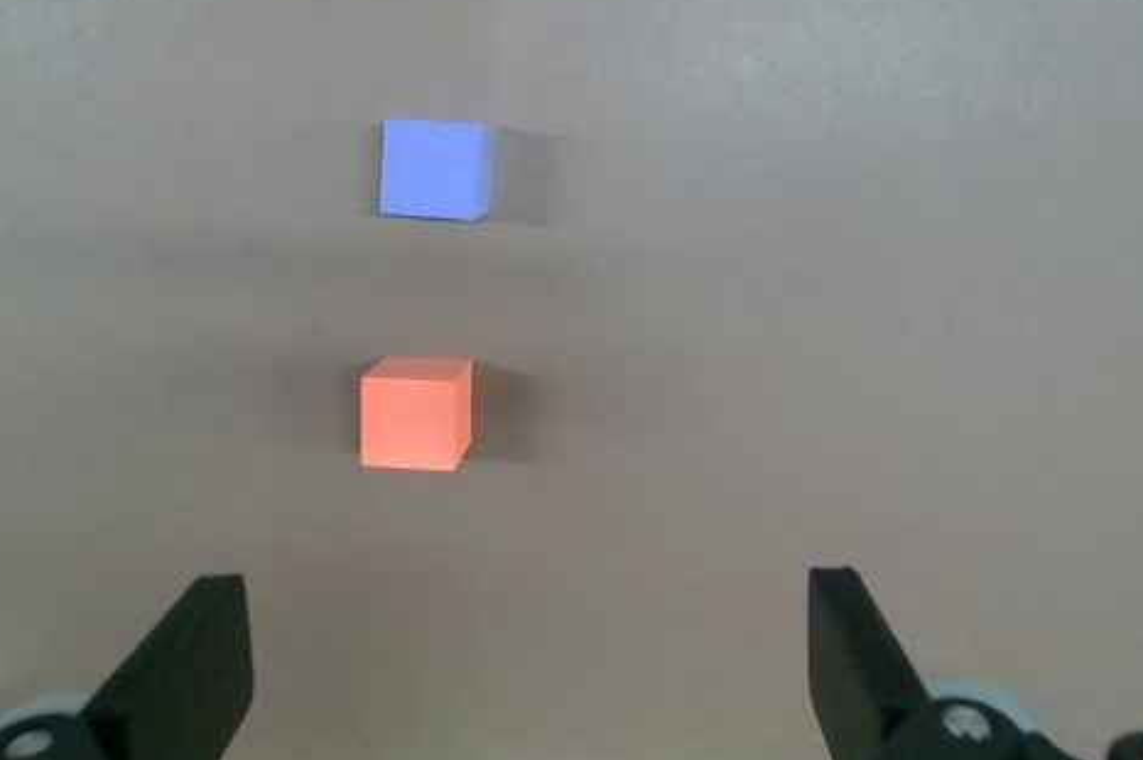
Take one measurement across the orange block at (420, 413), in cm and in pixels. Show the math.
True size ≈ 7.0 cm
Opposite edges: (360, 411), (468, 415)
Size in pixels = √((468 − 360)² + (415 − 411)²) = 108 px
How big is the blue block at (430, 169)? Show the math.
True size ≈ 6.6 cm
Opposite edges: (384, 166), (489, 173)
Size in pixels = √((489 − 384)² + (173 − 166)²) = 105 px
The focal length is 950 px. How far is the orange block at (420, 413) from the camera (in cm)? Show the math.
Depth = focal length × true size / size in pixels = 950 × 7.0 / 108 = 61.6 cm
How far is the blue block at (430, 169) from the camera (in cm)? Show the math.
Depth = focal length × true size / size in pixels = 950 × 6.6 / 105 = 59.7 cm
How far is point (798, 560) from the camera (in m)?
0.674
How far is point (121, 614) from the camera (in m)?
0.715
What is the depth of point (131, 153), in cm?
66.7
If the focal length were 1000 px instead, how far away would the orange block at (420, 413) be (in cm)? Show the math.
Depth = focal length × true size / size in pixels = 1000 × 7.0 / 108 = 64.8 cm
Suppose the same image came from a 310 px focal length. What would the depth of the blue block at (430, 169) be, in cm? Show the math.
Depth = focal length × true size / size in pixels = 310 × 6.6 / 105 = 19.5 cm
